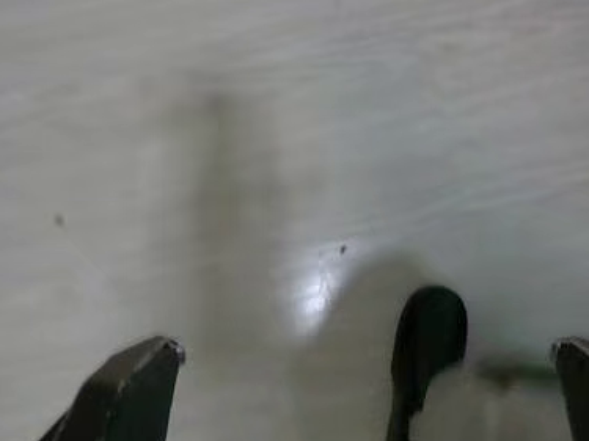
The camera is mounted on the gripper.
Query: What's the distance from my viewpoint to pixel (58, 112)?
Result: about 575 mm
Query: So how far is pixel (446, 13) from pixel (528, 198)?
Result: about 181 mm
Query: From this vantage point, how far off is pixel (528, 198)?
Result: about 573 mm
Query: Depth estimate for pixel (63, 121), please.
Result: about 574 mm
